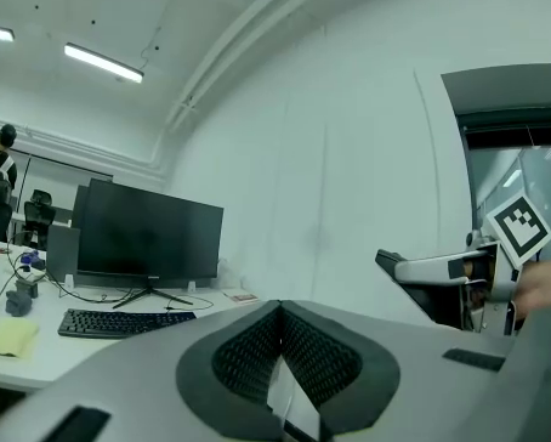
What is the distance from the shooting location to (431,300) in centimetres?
16.3

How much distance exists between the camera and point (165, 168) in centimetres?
314.7

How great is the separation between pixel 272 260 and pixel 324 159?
58.5cm

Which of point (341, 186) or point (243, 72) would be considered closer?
point (341, 186)

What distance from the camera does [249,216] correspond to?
3.924 feet

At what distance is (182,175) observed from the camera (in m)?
2.710

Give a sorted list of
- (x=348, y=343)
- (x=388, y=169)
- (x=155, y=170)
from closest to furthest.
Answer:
(x=348, y=343) < (x=388, y=169) < (x=155, y=170)

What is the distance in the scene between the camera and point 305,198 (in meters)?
0.891

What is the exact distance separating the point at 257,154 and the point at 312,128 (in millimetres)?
479

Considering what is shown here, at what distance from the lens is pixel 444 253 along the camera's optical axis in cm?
43.9

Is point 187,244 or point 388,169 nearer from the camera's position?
point 388,169

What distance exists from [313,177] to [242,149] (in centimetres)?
85.0

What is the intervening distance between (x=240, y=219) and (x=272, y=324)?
119.8cm

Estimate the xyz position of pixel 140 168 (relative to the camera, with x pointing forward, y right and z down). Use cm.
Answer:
(277.7, -242.6, -92.3)

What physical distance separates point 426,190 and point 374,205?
195 mm

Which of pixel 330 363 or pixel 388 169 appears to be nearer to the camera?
pixel 330 363

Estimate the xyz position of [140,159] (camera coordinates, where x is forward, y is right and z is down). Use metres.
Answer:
(2.733, -2.412, -1.068)

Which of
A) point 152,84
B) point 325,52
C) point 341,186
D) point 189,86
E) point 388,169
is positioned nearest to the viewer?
point 388,169

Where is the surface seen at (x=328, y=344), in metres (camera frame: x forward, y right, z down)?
(0.070, 0.023, 0.054)

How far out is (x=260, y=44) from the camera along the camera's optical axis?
169.7 cm

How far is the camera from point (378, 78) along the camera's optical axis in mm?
679

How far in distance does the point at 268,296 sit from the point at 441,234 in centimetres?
81.3

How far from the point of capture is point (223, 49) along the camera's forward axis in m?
1.442
